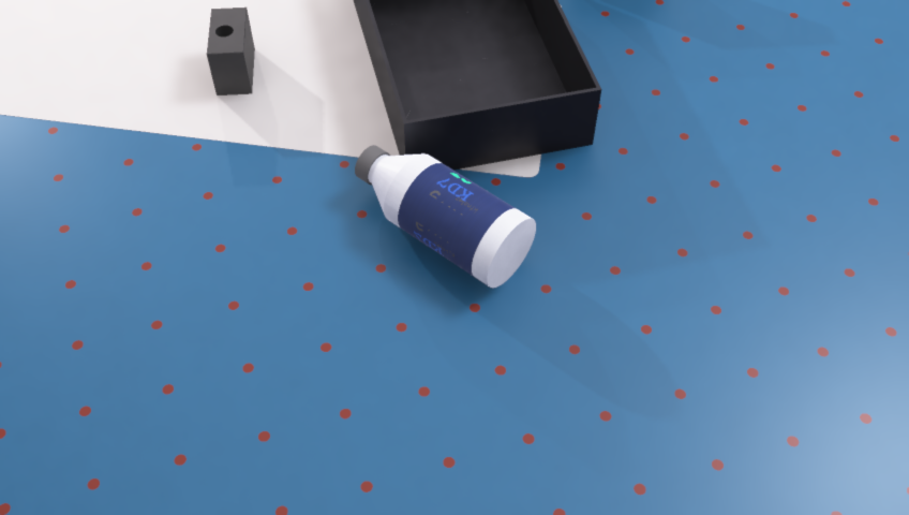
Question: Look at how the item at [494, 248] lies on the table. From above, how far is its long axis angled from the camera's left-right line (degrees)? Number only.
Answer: 39

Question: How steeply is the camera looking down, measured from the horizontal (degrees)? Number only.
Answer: 52

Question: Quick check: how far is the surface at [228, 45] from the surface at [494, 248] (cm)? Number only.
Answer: 32.1

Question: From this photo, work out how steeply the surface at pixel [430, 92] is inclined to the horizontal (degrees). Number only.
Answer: 0

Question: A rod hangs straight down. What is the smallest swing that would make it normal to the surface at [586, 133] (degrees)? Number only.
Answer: 90

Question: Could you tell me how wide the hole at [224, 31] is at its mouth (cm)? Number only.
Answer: 1.6

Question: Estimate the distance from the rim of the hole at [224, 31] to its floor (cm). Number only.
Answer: 1.1

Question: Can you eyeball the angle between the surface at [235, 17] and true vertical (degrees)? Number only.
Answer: 90

